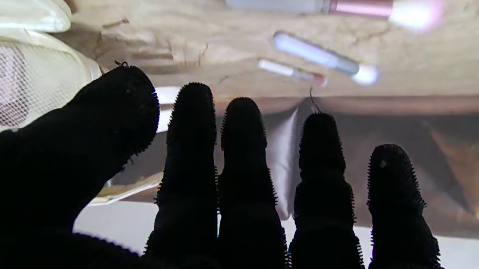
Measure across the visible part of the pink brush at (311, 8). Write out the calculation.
Real size ≈ 13.6 cm
Edge pixels: (229, 5), (441, 15)
Size in pixels = √((441 - 229)² + (15 - 5)²) = 212 px
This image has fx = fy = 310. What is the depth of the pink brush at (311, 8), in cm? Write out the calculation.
Distance from the camera = focal length × real size / size in pixels = 310 × 13.6 / 212 = 19.9 cm
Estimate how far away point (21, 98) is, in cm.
25.2
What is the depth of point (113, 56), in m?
0.351
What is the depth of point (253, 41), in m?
0.288
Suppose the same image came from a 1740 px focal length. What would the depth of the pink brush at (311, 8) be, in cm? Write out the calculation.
Distance from the camera = focal length × real size / size in pixels = 1740 × 13.6 / 212 = 111.6 cm
